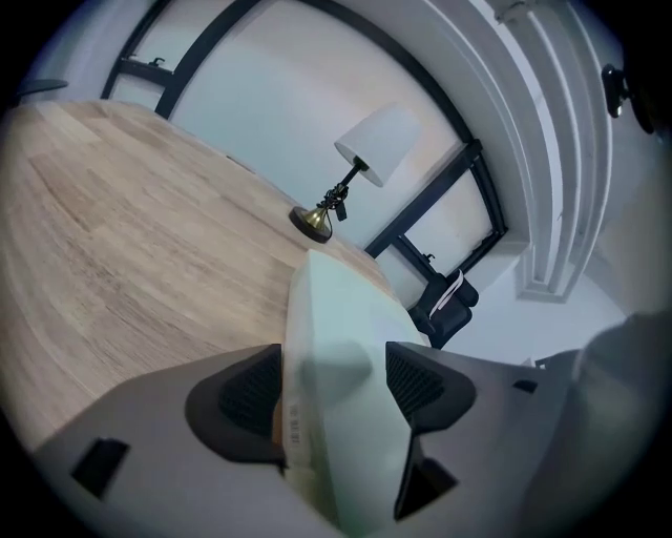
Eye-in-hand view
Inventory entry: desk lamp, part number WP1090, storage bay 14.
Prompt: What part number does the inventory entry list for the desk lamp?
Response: The part number listed is WP1090.

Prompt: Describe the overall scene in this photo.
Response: A tilted wide-angle view from a gripper shows a pale wooden surface, with a white-shaded lamp on it. The gripper's black-padded jaws are around a pale, flat-sided object in the foreground. Dark-framed windows and white walls with moulding are in the background.

Prompt: How far back from the lens is point column 344, row 128? A rough figure will do.
Response: The picture puts point column 344, row 128 at a depth of 0.66 meters.

Prompt: Looking at this photo, what's the depth of point column 386, row 189? A rough figure will do.
Response: As far as I can tell, point column 386, row 189 is 0.87 meters from the camera.

Prompt: is point column 383, row 253 closer than 2 meters to the camera
Reply YES or NO.
Response: YES

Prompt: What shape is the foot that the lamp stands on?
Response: The lamp's foot is round.

Prompt: closer one? the spot at column 337, row 314 / point column 219, row 243
Response: The nearer to the camera, of the spot at column 337, row 314 and point column 219, row 243, is the spot at column 337, row 314.

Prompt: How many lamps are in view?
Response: Just one lamp.

